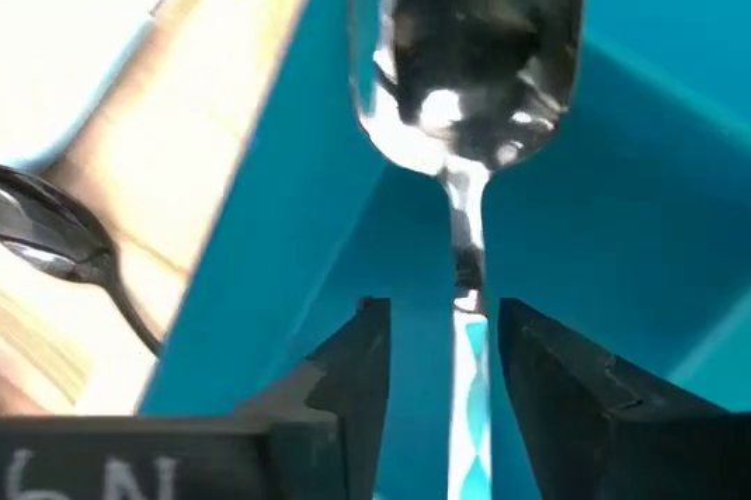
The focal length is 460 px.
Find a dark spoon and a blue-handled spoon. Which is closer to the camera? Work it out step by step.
Dark spoon: pixel (49, 235), depth: about 15.2 cm
Blue-handled spoon: pixel (466, 135), depth: about 8.7 cm
Compare the depths: 8.7 < 15.2
Closer: blue-handled spoon
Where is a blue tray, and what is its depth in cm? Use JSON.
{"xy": [695, 205], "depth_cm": 12.1}
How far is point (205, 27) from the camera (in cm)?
14.2
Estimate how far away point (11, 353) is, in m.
0.195
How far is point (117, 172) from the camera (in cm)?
16.1
